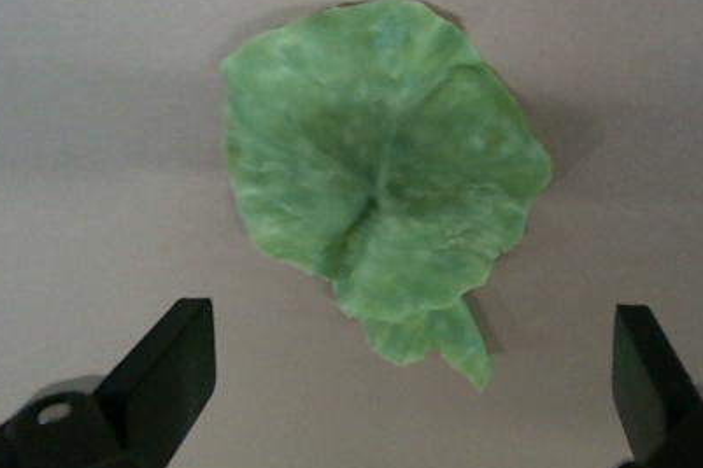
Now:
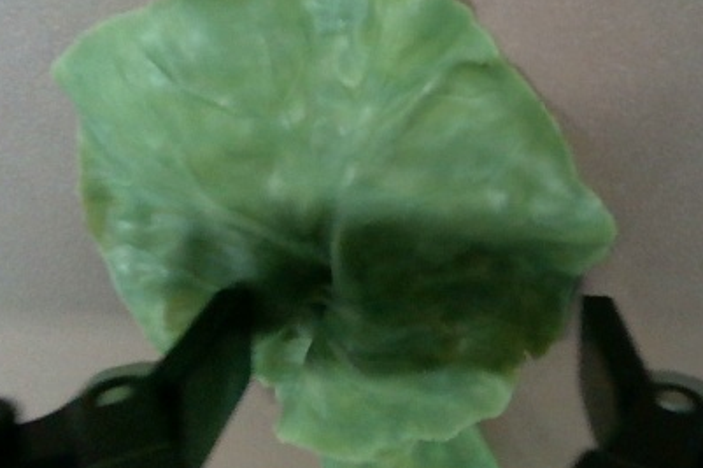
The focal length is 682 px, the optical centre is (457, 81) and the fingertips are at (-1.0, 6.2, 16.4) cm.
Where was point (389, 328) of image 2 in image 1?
[414, 230]
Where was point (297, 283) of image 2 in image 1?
[357, 199]
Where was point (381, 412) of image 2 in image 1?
[407, 288]
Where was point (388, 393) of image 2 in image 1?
[412, 273]
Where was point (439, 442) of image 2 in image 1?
[443, 311]
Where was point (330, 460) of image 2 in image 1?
[373, 321]
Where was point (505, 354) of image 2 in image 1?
[486, 247]
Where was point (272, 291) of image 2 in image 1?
[339, 208]
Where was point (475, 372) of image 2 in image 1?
[467, 258]
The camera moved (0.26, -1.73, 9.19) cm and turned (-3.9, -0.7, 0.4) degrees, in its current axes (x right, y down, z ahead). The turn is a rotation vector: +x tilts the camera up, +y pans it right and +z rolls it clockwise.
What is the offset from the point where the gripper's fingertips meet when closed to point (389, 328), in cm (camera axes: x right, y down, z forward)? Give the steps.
Match in image 1: (414, 230)
Lens distortion: small
Corrected for the turn = (414, 230) rotated by (3.9, 0.7, -0.4) degrees = (424, 182)
Shift in y = 182 - 328 = -146 px
Pixels from centre = 182 - 81 = 101 px
Depth = (focal length * move down - pixels from centre * move ahead) / shift = (682 * (-1.73) - 101 * 9.19) / (-146) = (-1179.86 - 928.19) / (-146) = -2108.05 / (-146) = 14.4 cm
Right of the camera = (x - centre x) * depth / focal length = (389 - 457) * 14.4 / 682 = -1.4 cm
Down from the camera = (y - centre y) * depth / focal length = (328 - 81) * 14.4 / 682 = 5.2 cm
From the fingertips = (right, down, depth) - fingertips = (-1.4, 5.2, 14.4) - (-1.0, 6.2, 16.4) = (-0.4, -1.0, -2.0) cm
Between the fingers? maybe
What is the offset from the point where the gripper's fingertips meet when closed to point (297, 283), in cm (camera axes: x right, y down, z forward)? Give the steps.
Match in image 1: (357, 199)
Lens distortion: small
Corrected for the turn = (357, 199) rotated by (3.9, 0.7, -0.4) degrees = (367, 152)
Shift in y = 152 - 283 = -131 px
Pixels from centre = 152 - 81 = 71 px
Depth = (focal length * move down - pixels from centre * move ahead) / shift = (682 * (-1.73) - 71 * 9.19) / (-131) = (-1179.86 - 652.49) / (-131) = -1832.35 / (-131) = 14.0 cm
Right of the camera = (x - centre x) * depth / focal length = (297 - 457) * 14.0 / 682 = -3.3 cm
Down from the camera = (y - centre y) * depth / focal length = (283 - 81) * 14.0 / 682 = 4.1 cm
From the fingertips = (right, down, depth) - fingertips = (-3.3, 4.1, 14.0) - (-1.0, 6.2, 16.4) = (-2.3, -2.1, -2.4) cm
Between the fingers? no
